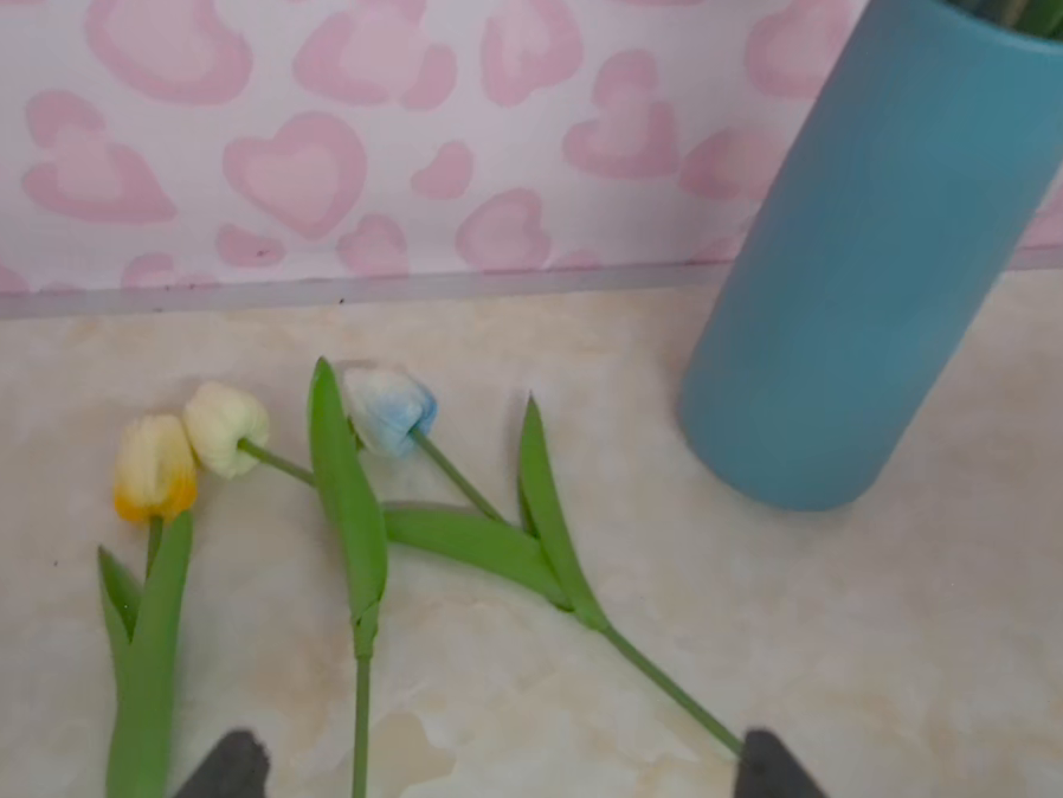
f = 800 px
Sliding the camera sideways to centre the blue vase, which way should it move, left or right? Answer: right
The blue vase would linger in the frame longest under a pan in which direction, right or left? Answer: right
